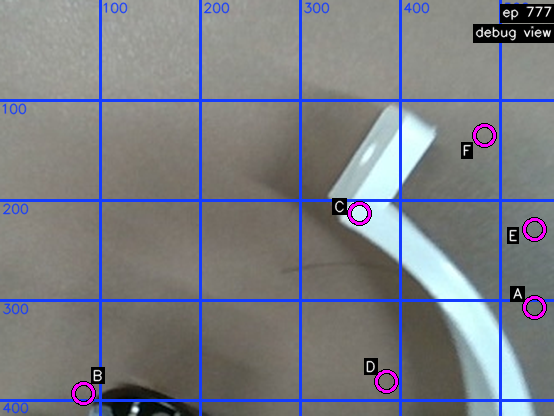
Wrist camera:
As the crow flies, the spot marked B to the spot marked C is 85 millimetres.
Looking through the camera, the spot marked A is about 169 millimetres away.
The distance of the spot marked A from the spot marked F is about 45 millimetres.
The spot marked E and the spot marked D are 51 millimetres apart.
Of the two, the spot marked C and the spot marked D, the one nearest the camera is the spot marked C.
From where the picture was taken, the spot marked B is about 164 millimetres away.
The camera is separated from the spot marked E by 165 millimetres.
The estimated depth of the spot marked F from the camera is 160 millimetres.
